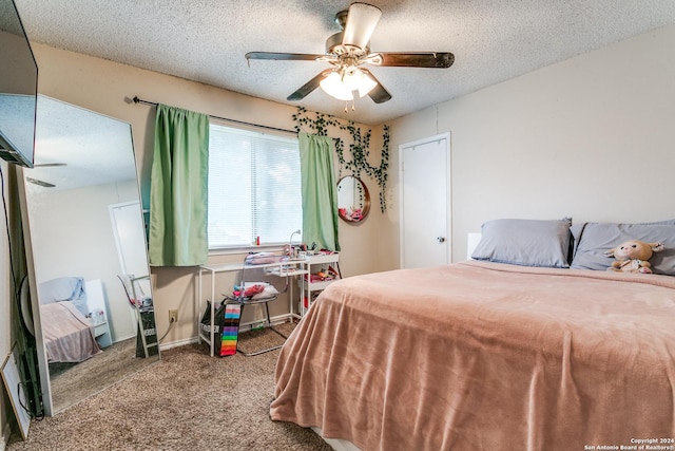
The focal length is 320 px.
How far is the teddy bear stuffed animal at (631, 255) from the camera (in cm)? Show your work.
Edge pixels: (608, 269), (664, 246)
Physical size ~ 35.1 cm
Size in the image = sqrt((664 - 608)**2 + (269 - 246)**2) = 61 px
Depth = focal length * physical size / size in the image = 320 * 35.1 / 61 = 184.1 cm
